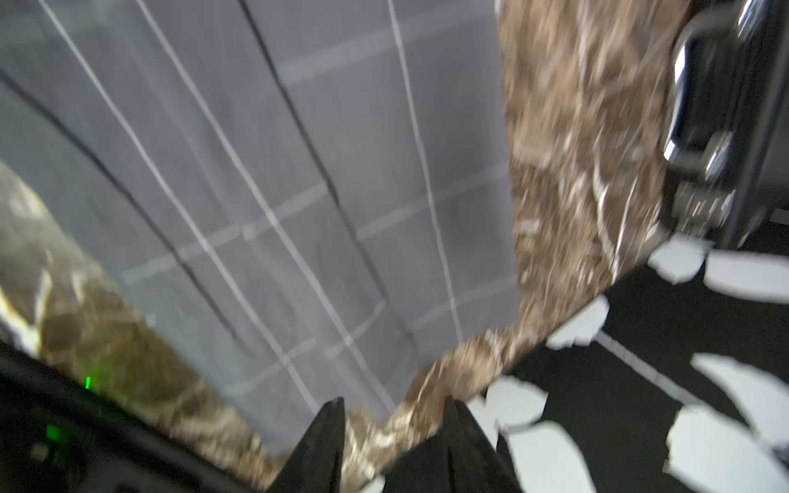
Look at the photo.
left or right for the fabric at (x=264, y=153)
left

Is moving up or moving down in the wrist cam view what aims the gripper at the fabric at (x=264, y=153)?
up

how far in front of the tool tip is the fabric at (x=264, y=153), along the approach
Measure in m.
0.085 m

